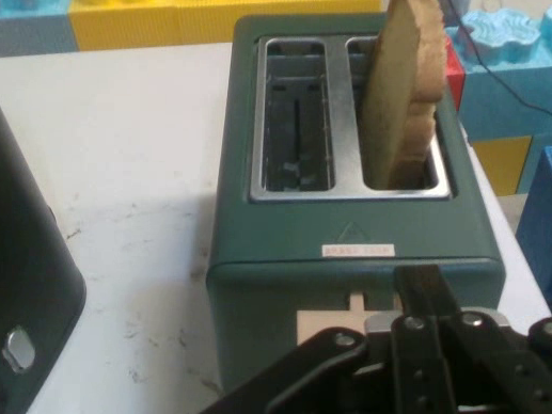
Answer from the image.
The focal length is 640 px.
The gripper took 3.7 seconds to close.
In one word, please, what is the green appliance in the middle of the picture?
Toaster

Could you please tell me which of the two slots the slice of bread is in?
The slice of bread is in the right-hand slot.

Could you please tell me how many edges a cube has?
A cube has twelve edges.

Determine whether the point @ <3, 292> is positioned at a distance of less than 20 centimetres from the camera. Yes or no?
No.

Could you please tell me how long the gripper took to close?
The gripper took 3.7 seconds to close.

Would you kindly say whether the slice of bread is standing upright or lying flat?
The slice of bread is standing upright.

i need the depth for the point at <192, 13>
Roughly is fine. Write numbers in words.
Ninety-five centimetres.

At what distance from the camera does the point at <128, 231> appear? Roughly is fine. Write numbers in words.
Fifty centimetres.

